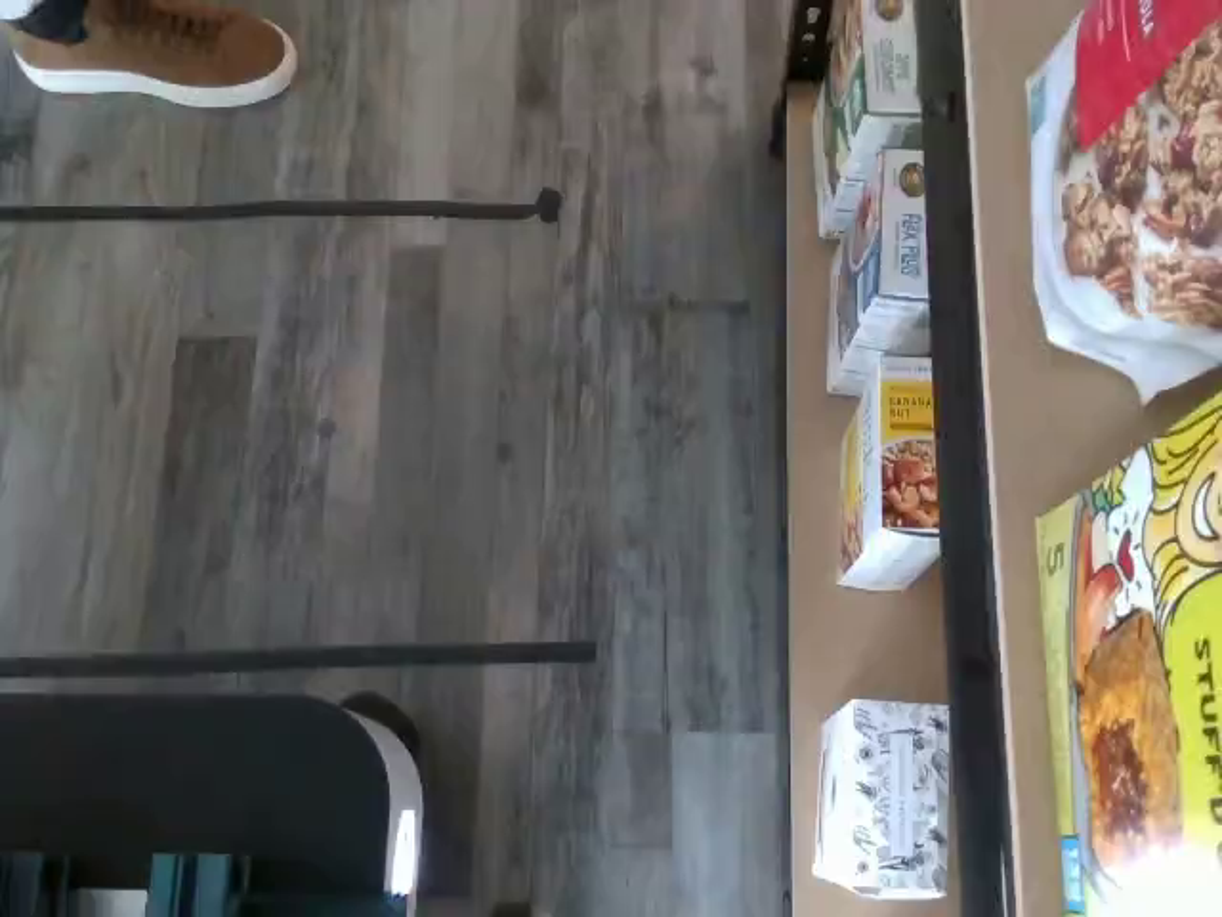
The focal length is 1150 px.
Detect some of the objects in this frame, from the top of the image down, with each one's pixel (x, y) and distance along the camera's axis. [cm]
- brown shoe: [189, 56], 126.0 cm
- white food box: [871, 100], 89.0 cm
- red white granola bag: [1125, 113], 31.0 cm
- white food box: [837, 205], 102.3 cm
- white food box: [879, 298], 86.6 cm
- white food box: [890, 495], 81.7 cm
- yellow food box: [1131, 564], 27.3 cm
- white food box: [883, 828], 76.4 cm

